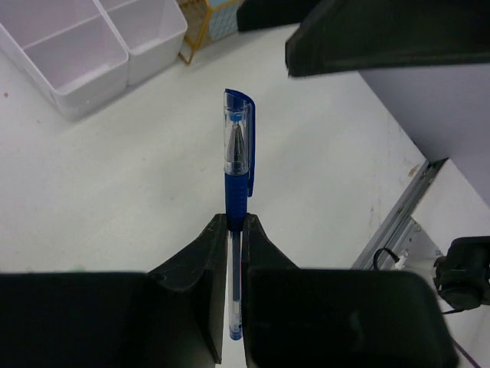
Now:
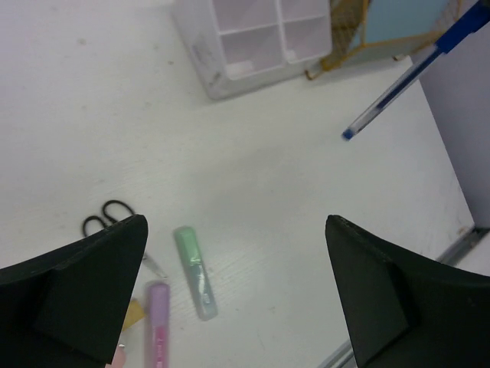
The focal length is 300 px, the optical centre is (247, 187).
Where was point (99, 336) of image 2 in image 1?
on the gripper
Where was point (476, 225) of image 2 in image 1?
[429, 161]
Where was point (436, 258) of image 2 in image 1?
[391, 209]
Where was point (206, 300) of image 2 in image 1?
hidden
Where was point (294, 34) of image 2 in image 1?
[142, 21]
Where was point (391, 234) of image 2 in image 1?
[332, 200]
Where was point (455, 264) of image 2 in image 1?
[414, 208]
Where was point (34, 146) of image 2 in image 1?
out of view
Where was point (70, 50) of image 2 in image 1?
out of view
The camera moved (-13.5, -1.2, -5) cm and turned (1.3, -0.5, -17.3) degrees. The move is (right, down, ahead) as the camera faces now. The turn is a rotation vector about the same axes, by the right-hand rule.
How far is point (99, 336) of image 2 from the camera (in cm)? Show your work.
Same point in image 1: it moves with the camera, so can't triangulate
Estimated depth ≈ 10.2 cm
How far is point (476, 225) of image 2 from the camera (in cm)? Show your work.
Same point in image 1: (429, 161)
Lens distortion: small
Corrected for the turn = (429, 161) rotated by (-1.3, 0.5, 17.3) degrees = (431, 224)
Disparity in x = 431 - 476 = -45 px
Pixels from centre = 431 - 247 = 184 px
Depth = (focal length * move right - pixels from centre * move ahead) / disparity = (300 * (-13.5) - 184 * (-5)) / (-45) = (-4050 - (-920)) / (-45) = -3130 / (-45) = 69.6 cm
